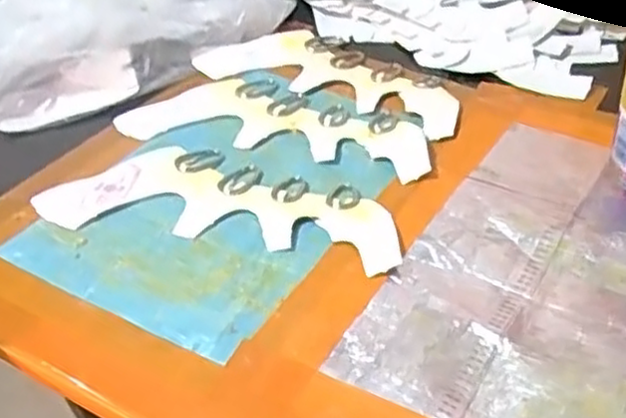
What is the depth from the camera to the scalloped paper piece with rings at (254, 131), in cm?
50.7
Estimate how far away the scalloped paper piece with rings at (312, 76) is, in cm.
54.7
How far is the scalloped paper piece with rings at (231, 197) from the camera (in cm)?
44.6
